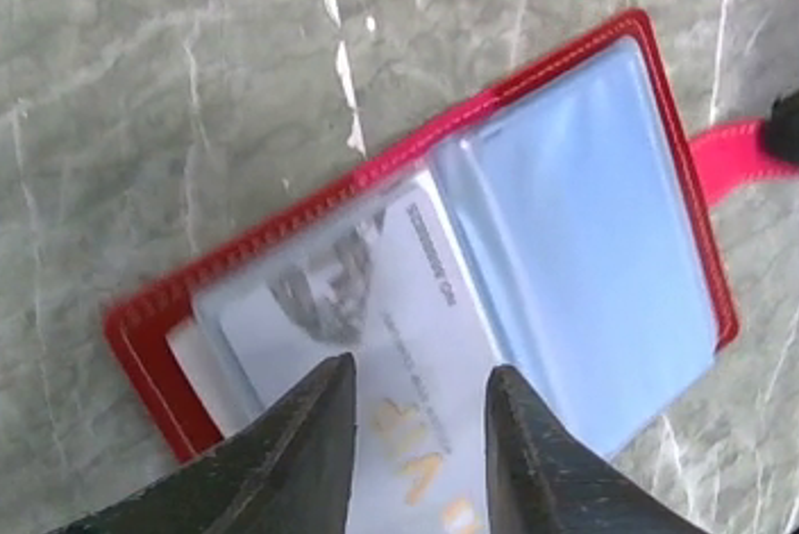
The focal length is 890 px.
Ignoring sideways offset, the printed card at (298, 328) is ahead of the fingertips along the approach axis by 1.1 in.
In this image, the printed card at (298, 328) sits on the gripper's left.
